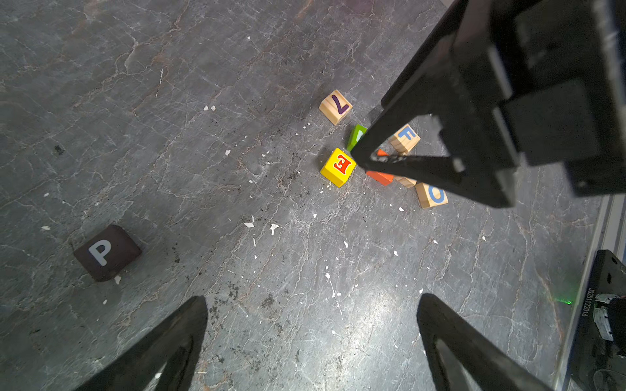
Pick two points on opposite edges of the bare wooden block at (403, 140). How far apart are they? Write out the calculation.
True span ≈ 3.4 cm
Opposite edges: (395, 148), (414, 131)
Span in the image = √((414 - 395)² + (148 - 131)²) = 25 px
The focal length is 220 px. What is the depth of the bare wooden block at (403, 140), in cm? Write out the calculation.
Distance = focal length · true span / span in the image = 220 · 3.4 / 25 = 29.9 cm
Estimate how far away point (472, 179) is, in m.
0.095
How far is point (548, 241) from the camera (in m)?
0.325
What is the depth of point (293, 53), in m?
0.291
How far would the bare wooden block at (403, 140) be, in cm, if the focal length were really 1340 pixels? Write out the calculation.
Distance = focal length · true span / span in the image = 1340 · 3.4 / 25 = 182.2 cm
